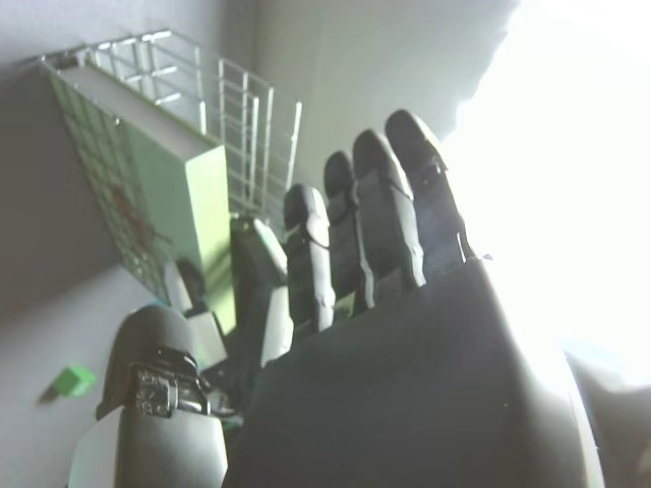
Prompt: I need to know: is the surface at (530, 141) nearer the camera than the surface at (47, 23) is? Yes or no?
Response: No

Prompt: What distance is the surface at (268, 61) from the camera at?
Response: 0.407 m

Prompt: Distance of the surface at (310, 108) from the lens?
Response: 0.435 m

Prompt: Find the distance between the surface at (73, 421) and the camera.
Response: 0.504 m

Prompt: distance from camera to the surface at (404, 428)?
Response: 0.064 m

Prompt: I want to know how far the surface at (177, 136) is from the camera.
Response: 0.203 m

